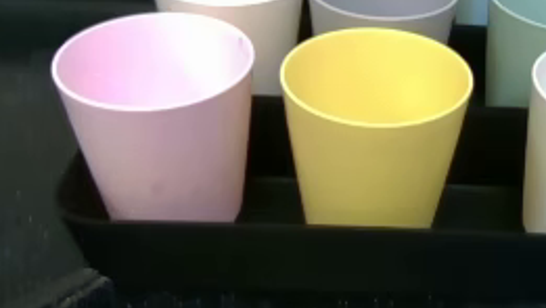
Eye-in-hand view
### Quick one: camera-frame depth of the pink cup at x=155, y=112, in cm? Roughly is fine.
approx. 25 cm

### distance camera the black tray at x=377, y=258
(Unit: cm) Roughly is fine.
approx. 27 cm

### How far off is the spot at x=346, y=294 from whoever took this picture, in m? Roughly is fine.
approx. 0.29 m

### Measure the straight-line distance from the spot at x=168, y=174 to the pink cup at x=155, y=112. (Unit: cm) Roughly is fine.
approx. 3 cm

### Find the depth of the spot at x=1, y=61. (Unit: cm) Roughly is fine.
approx. 46 cm

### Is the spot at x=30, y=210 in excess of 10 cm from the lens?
yes

